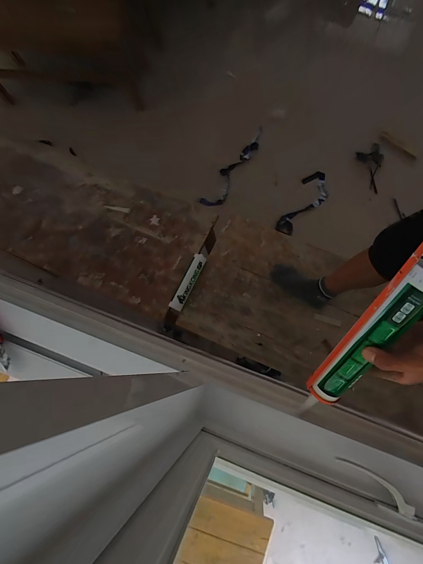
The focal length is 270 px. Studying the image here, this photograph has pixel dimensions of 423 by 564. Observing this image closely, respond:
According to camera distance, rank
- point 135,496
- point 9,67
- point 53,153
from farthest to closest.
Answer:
point 9,67 → point 53,153 → point 135,496

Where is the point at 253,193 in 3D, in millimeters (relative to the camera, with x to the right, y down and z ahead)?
(306, -564, 1814)

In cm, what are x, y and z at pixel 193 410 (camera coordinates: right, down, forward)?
(-2.1, 18.7, 37.7)

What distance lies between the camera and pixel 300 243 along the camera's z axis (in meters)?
1.748

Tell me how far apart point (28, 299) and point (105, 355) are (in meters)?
0.198

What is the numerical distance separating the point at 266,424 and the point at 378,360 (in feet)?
0.629

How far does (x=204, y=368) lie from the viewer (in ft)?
1.498

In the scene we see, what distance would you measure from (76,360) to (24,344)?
9.3 cm

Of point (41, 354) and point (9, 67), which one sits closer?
point (41, 354)

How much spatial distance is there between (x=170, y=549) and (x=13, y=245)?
1.186 meters

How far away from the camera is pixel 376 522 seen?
27.1 centimetres

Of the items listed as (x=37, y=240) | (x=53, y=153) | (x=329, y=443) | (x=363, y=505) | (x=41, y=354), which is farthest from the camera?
(x=53, y=153)

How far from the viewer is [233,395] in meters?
0.398

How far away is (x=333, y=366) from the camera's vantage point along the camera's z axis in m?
0.322

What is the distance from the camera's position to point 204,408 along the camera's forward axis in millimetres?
383

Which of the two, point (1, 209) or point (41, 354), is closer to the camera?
point (41, 354)

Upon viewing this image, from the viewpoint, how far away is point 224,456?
1.076 ft

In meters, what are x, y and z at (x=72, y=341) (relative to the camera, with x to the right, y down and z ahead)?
(-0.209, 0.099, 0.458)

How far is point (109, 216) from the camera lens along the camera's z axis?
1122mm

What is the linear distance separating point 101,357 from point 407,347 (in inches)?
16.74

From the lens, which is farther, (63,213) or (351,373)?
(63,213)

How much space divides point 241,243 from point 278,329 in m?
0.350

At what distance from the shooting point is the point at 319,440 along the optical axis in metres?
0.353
